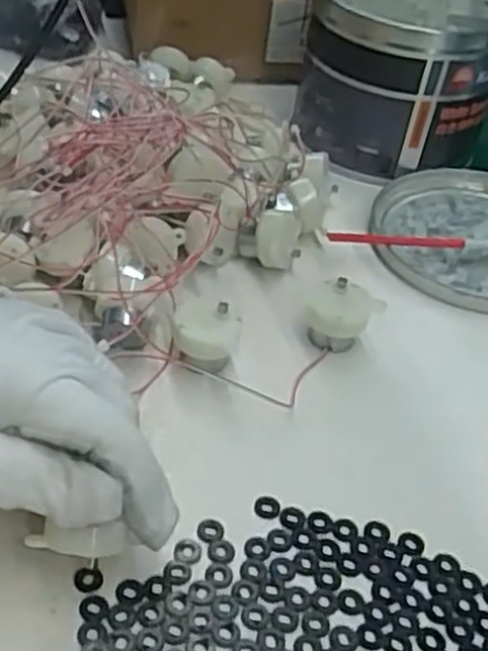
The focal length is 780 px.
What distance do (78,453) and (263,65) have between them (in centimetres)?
41.7

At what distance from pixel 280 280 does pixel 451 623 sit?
209 mm

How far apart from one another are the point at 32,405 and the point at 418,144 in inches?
13.25

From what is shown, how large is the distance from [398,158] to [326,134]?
0.049 m

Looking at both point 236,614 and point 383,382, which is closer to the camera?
point 236,614

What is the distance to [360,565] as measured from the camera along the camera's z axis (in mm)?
308

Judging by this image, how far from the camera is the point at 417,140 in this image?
50.5 cm

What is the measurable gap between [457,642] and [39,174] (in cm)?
31.3

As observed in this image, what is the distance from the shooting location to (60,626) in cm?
27.4

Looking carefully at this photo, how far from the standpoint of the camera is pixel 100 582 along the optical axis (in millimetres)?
288

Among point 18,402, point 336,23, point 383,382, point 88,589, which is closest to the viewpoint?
point 18,402

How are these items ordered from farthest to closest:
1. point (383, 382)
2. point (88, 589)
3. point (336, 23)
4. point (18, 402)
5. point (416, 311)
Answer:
point (336, 23)
point (416, 311)
point (383, 382)
point (88, 589)
point (18, 402)

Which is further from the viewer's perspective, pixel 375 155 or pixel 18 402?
pixel 375 155

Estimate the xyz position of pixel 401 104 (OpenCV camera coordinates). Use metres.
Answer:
(0.095, -0.133, 0.488)

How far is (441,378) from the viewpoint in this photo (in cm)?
39.4

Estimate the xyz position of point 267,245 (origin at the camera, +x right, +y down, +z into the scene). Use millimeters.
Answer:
(12, -43, 433)

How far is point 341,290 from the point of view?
0.398m

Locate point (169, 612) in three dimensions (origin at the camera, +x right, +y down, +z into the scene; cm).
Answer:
(-2.7, 10.6, 28.3)

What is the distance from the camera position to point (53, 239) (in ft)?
1.317

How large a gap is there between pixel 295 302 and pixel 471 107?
0.180 metres

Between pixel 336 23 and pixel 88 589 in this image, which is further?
pixel 336 23

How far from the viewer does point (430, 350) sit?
408 mm

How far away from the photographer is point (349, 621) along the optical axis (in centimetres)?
29.0
